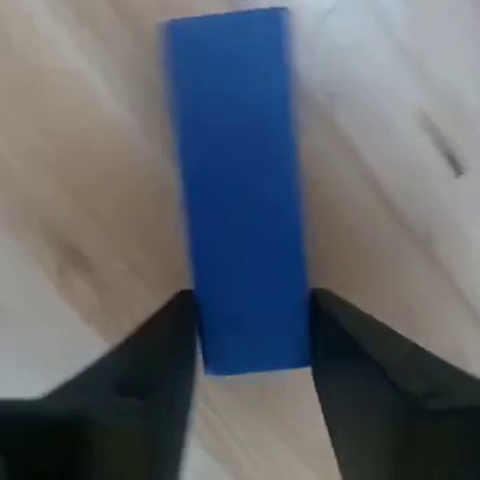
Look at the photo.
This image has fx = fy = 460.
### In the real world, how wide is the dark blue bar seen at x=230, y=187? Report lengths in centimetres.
2.4 centimetres

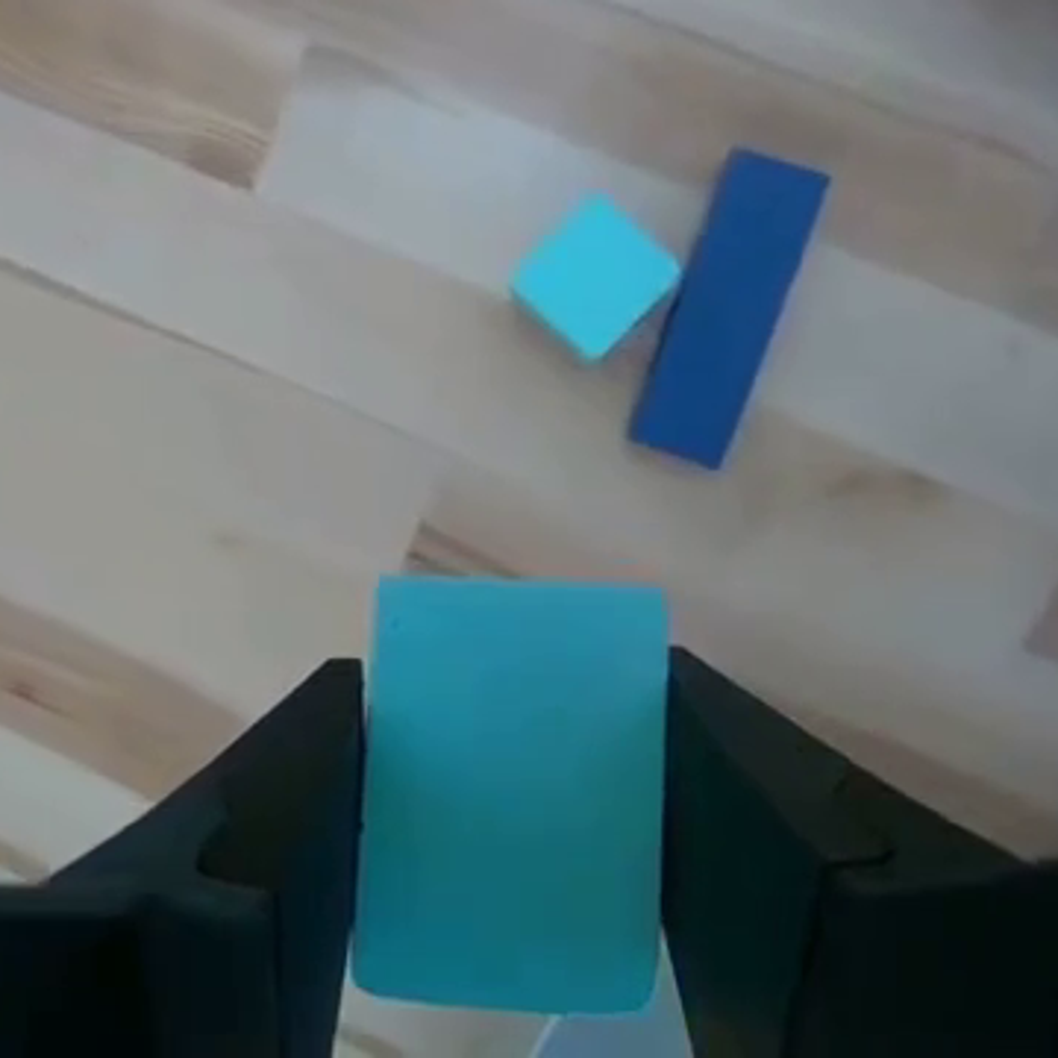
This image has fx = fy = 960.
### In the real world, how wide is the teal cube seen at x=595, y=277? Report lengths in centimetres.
3.3 centimetres

